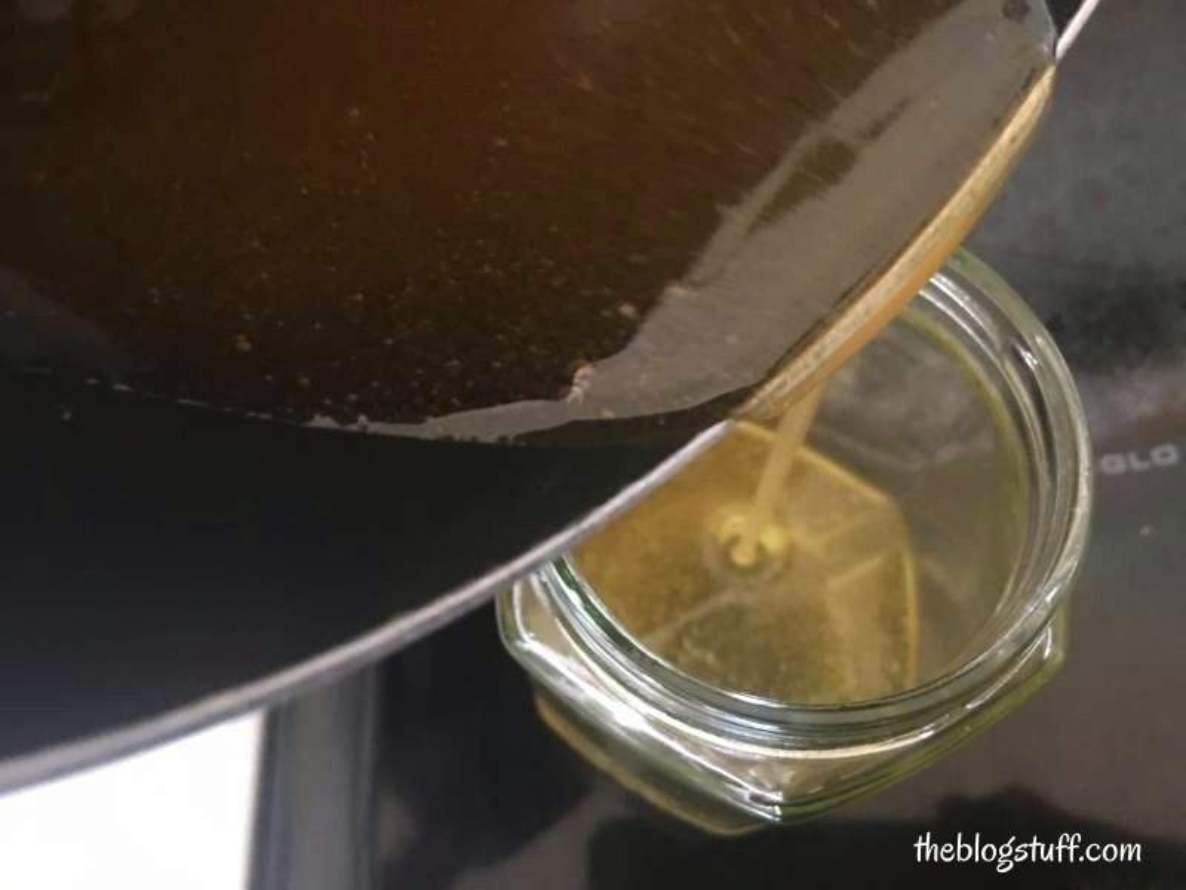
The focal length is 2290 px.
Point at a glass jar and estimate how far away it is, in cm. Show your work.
Pixel: (970, 583)
Edges: (623, 783), (1072, 392)
Size in pixels = sqrt((1072 - 623)^2 + (783 - 392)^2) = 595 px
Actual size ≈ 7.3 cm
Distance = focal length * actual size / size in pixels = 2290 * 7.3 / 595 = 28.1 cm
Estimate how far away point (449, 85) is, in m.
0.234
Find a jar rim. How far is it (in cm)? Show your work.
Pixel: (1041, 562)
Edges: (681, 714), (1081, 411)
Size in pixels = sqrt((1081 - 681)^2 + (714 - 411)^2) = 502 px
Actual size ≈ 5.8 cm
Distance = focal length * actual size / size in pixels = 2290 * 5.8 / 502 = 26.5 cm
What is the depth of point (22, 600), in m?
0.204
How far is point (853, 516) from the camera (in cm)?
30.5
